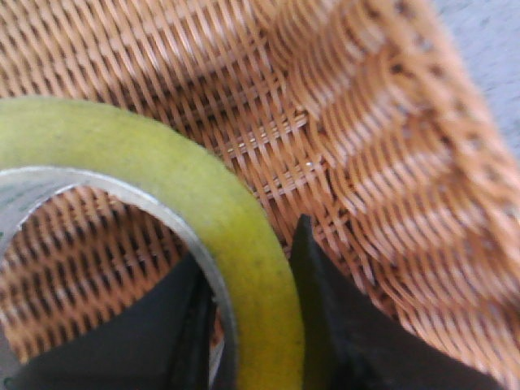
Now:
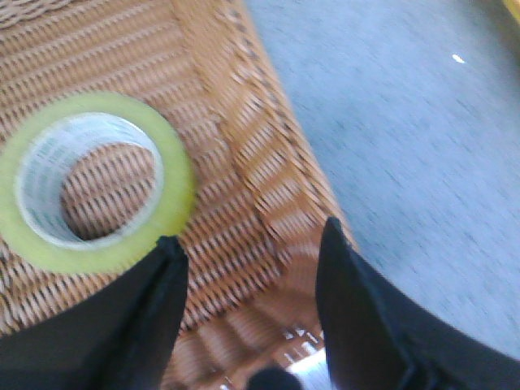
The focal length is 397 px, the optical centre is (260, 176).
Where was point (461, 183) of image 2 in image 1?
out of view
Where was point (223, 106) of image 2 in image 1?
[323, 106]
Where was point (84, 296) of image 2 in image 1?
out of view
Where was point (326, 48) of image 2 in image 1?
out of view
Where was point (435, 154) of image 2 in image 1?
out of view
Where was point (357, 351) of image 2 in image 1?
on the gripper
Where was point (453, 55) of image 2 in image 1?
out of view
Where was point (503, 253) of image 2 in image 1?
out of view
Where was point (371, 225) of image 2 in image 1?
out of view
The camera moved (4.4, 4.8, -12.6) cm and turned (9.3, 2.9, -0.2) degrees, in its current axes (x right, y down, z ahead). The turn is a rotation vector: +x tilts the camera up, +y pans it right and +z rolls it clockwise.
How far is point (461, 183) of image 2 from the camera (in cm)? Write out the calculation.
Same point in image 1: out of view, so can't triangulate
Estimated depth: about 30.6 cm
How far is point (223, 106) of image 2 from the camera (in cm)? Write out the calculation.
Same point in image 1: (323, 106)
Lens distortion: small
Without the rotation = (323, 106) rotated by (-9.3, -2.9, 0.2) degrees = (302, 172)
Disparity in x = 302 - 223 = 79 px
Pixels from centre = 302 - 260 = 42 px
Depth = (focal length * move right - pixels from centre * move ahead) / disparity = (397 * 4.4 - 42 * (-12.6)) / 79 = (1746.8 - (-529.2)) / 79 = 2276 / 79 = 28.8 cm
